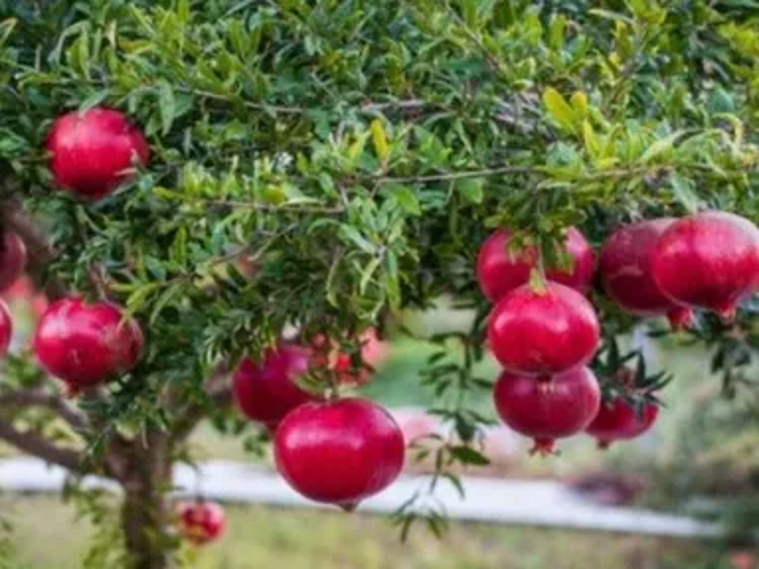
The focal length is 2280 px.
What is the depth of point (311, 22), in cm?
162.6
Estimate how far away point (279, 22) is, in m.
1.641
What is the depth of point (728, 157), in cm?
143.2
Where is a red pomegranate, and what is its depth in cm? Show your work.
Location: (338, 451)
Opposite edges: (275, 451), (404, 451)
Size in pixels = 404 − 275 = 129 px
True size ≈ 9.0 cm
Distance = focal length × true size ÷ size in pixels = 2280 × 9.0 ÷ 129 = 159.1 cm
